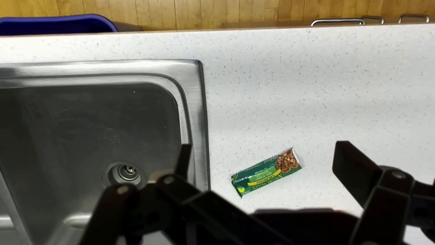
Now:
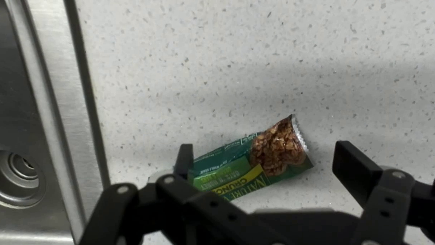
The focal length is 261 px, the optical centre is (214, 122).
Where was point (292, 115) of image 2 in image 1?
[292, 148]
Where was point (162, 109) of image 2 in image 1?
[237, 147]
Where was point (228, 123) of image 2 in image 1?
[265, 151]
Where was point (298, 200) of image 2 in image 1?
[296, 183]
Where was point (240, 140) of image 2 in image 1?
[270, 158]
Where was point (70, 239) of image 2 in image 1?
hidden
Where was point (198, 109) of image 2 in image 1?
[252, 146]
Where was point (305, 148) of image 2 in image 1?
[298, 161]
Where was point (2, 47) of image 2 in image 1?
[134, 110]
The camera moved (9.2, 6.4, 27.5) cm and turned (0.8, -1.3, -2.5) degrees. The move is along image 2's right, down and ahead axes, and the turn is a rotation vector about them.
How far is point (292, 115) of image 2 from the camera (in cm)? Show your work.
Same point in image 1: (292, 148)
Lens distortion: small
With the camera's turn undone = (292, 148) rotated by (-0.8, 1.3, 2.5) degrees = (297, 155)
Disparity in y = 155 - 115 = 40 px
Pixels from centre = 155 - 122 = 33 px
Depth = (focal length * move down - pixels from centre * move ahead) / disparity = (261 * 6.4 - 33 * 27.5) / 40 = (1670.4 - 907.5) / 40 = 762.9 / 40 = 19.1 cm
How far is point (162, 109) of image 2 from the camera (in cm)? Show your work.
Same point in image 1: (237, 147)
Lens distortion: small
With the camera's turn undone = (237, 147) rotated by (-0.8, 1.3, 2.5) degrees = (242, 152)
Disparity in x = 242 - 162 = 80 px
Pixels from centre = 242 - 214 = 28 px
Depth = (focal length * move right - pixels from centre * move ahead) / disparity = (261 * 9.2 - 28 * 27.5) / 80 = (2401.2 - 770) / 80 = 1631.2 / 80 = 20.4 cm
